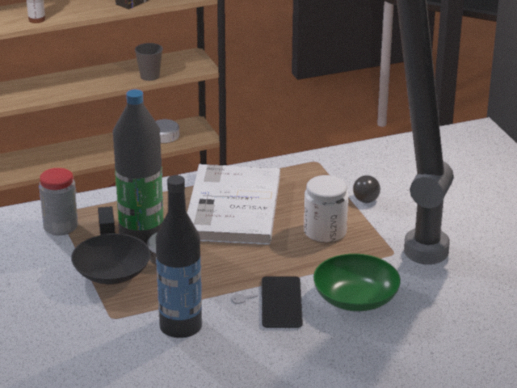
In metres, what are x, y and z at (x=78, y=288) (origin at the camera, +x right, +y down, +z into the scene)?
(-0.330, 0.174, 2.504)

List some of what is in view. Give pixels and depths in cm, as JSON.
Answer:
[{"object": "bowl", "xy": [111, 258], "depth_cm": 257.9}]

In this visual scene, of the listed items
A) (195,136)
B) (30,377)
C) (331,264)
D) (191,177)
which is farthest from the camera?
(195,136)

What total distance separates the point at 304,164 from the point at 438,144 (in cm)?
47.6

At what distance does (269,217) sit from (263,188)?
0.345 ft

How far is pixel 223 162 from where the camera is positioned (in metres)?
3.875

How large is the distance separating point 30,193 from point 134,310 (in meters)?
1.682

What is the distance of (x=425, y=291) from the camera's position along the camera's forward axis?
98.48 inches

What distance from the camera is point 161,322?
2.388 meters

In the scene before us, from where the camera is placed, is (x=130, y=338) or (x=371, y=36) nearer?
(x=130, y=338)

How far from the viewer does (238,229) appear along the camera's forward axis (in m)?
2.630

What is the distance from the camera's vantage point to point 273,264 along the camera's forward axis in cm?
257.1

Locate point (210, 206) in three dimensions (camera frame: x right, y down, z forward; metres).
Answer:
(-0.095, 0.025, 2.698)

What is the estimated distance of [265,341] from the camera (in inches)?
93.50

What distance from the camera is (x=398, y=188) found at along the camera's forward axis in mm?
2803

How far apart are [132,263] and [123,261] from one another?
19 millimetres

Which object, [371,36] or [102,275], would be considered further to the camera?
[371,36]

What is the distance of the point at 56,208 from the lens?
2.612 metres
